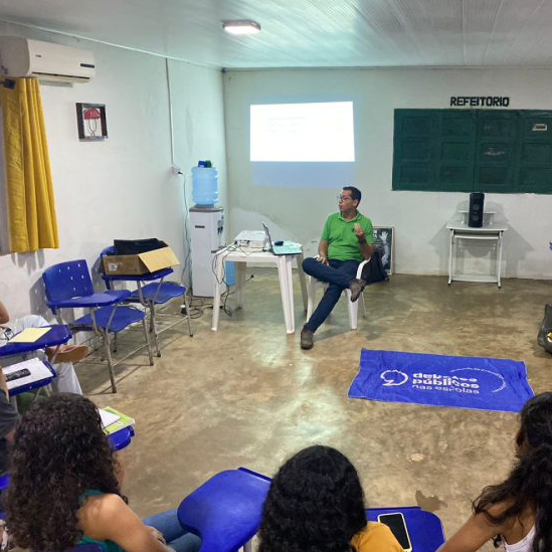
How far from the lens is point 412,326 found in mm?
5262

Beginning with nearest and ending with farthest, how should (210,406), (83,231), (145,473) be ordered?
(145,473) < (210,406) < (83,231)

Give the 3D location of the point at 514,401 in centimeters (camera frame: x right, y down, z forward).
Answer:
(156, 82, 376)

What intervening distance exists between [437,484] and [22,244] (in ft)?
9.68

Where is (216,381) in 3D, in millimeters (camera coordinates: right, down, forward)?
(-434, 772, 4169)

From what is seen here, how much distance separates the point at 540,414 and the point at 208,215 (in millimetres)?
4765

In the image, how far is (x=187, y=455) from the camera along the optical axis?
3204 mm

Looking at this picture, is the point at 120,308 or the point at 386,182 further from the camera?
the point at 386,182

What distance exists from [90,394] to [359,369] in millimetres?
1960

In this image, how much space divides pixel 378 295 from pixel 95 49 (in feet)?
12.2

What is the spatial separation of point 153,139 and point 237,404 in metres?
2.98

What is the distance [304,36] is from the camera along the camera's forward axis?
13.8 feet

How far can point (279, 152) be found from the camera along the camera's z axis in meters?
7.22

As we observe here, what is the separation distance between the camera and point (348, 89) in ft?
22.5

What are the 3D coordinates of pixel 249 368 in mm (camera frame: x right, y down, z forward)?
(-201, 711, 4387)

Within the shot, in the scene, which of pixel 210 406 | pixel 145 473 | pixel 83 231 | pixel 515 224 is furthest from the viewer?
pixel 515 224

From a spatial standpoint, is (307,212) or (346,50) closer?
(346,50)

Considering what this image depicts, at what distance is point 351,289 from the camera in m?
4.98

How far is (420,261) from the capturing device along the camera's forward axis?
716 cm

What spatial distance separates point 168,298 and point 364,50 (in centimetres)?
277

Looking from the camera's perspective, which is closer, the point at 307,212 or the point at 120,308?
the point at 120,308

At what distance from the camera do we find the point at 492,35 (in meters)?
4.10

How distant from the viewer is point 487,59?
18.9ft
